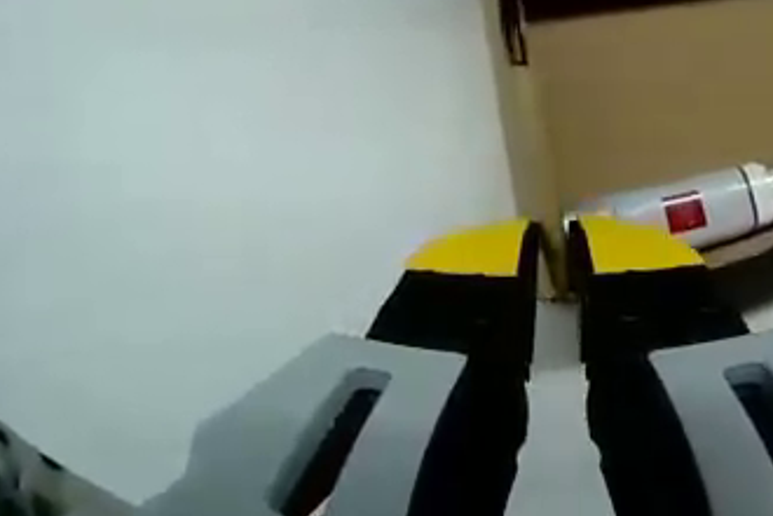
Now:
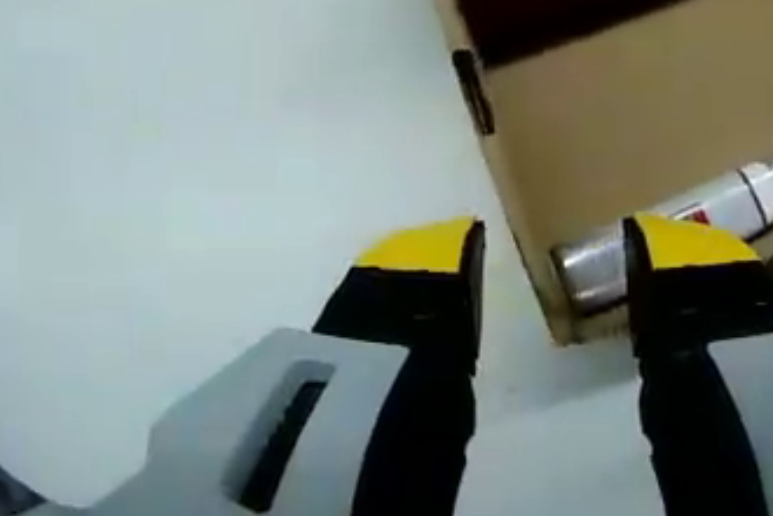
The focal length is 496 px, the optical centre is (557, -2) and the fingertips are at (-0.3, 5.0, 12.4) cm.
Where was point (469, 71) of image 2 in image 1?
[512, 6]
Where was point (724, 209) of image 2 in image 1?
[722, 203]
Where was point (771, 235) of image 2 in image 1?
[756, 239]
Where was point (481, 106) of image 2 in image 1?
[518, 43]
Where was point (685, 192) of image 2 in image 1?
[689, 178]
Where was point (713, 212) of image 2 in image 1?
[710, 203]
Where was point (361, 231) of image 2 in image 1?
[371, 168]
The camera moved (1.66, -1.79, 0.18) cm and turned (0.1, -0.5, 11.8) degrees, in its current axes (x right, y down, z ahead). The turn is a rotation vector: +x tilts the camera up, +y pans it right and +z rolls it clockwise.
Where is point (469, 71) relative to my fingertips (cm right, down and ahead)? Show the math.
In image 1: (512, 6)
Lens distortion: small
Without the rotation = (512, 6) rotated by (-0.1, 0.5, -11.8) degrees = (519, 15)
Shift in y = 15 - 71 = -56 px
Pixels from centre = 15 - (-2) = 17 px
Depth = (focal length * move down - pixels from centre * move ahead) / shift = (496 * (-1.79) - 17 * 0.18) / (-56) = (-887.84 - 3.06) / (-56) = -890.9 / (-56) = 15.9 cm
Right of the camera = (x - centre x) * depth / focal length = (469 - 557) * 15.9 / 496 = -2.8 cm
Down from the camera = (y - centre y) * depth / focal length = (71 - (-2)) * 15.9 / 496 = 2.3 cm
Offset = (right, down, depth) - fingertips = (-2.8, 2.3, 15.9) - (-0.3, 5.0, 12.4) = (-2.5, -2.7, 3.5) cm
Between the fingers? no
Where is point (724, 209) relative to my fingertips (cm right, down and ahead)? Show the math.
In image 1: (722, 203)
Lens distortion: too large to triangulate
Estimated depth ≈ 17.0 cm
Right of the camera ≈ 6.4 cm
Down from the camera ≈ 8.1 cm
Offset = (right, down, depth) - fingertips = (6.4, 8.1, 17.0) - (-0.3, 5.0, 12.4) = (6.7, 3.1, 4.6) cm
Between the fingers? no
